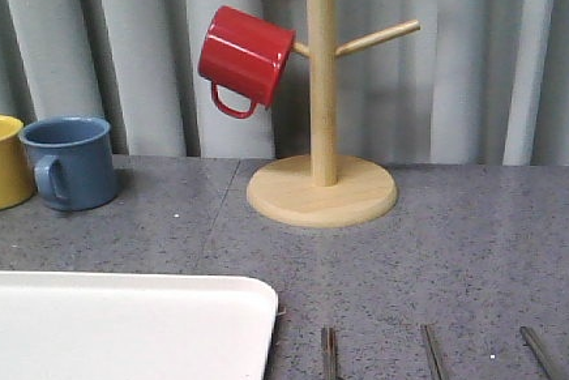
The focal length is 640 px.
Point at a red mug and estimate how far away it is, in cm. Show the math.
Position in the image: (244, 55)
Endpoints: (201, 50), (278, 79)
Size in the image = √((278 - 201)² + (79 - 50)²) = 82 px
Physical size ≈ 6.8 cm
Depth = focal length × physical size / size in the image = 640 × 6.8 / 82 = 53.1 cm
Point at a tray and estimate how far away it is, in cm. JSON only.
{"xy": [78, 353], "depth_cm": 42.7}
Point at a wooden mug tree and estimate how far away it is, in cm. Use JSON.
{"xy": [322, 188], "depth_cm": 62.9}
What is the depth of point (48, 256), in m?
0.53
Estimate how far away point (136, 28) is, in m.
0.65
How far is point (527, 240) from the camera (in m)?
0.58
